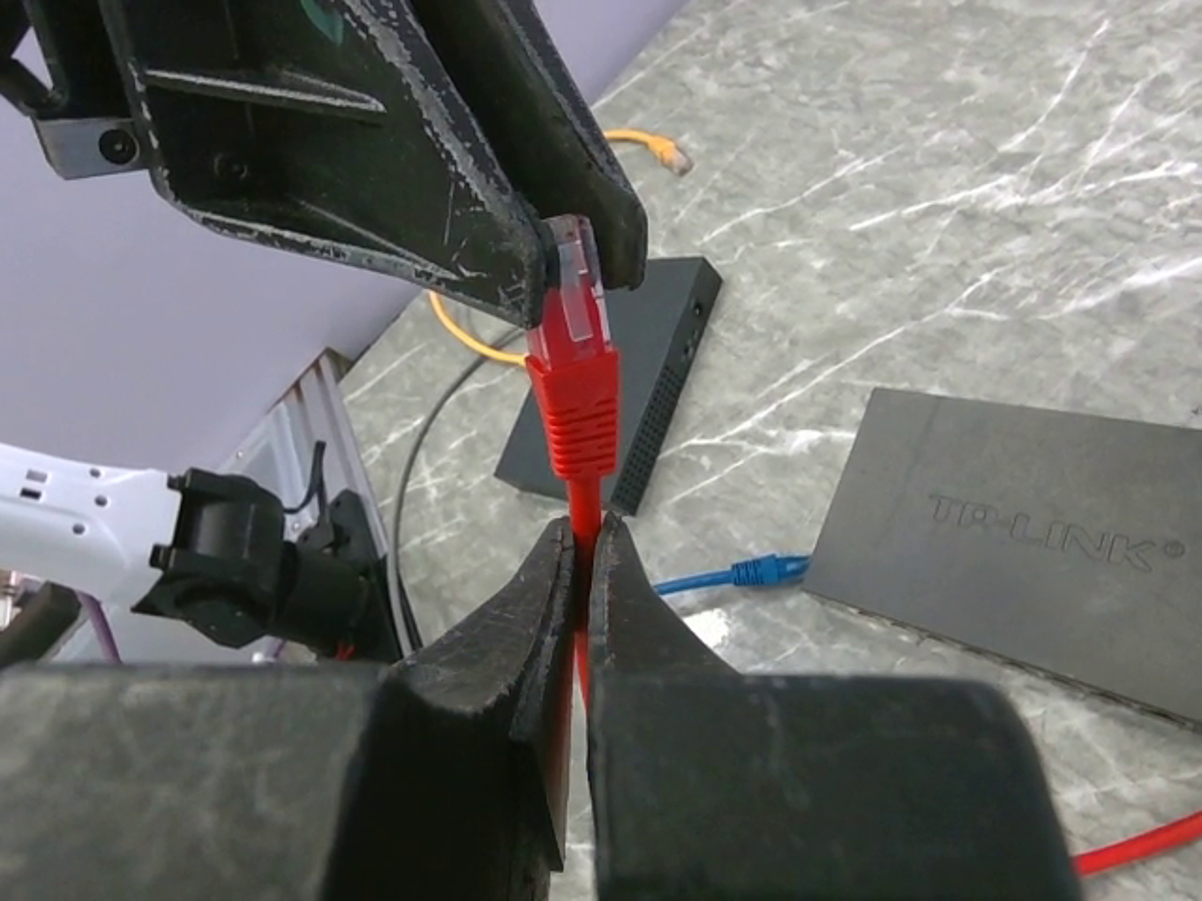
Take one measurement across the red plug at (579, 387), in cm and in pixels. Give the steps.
True span ≈ 1.4 cm
Edge pixels: (537, 397), (618, 379)
Apparent span = sqrt((618 - 537)^2 + (397 - 379)^2) = 83 px
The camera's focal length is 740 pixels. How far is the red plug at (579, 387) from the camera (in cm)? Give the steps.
Depth = focal length * true span / apparent span = 740 * 1.4 / 83 = 12.5 cm
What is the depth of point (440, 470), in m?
0.541
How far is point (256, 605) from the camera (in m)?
0.430
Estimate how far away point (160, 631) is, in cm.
63.5
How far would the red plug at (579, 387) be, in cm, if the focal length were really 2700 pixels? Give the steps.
Depth = focal length * true span / apparent span = 2700 * 1.4 / 83 = 45.5 cm
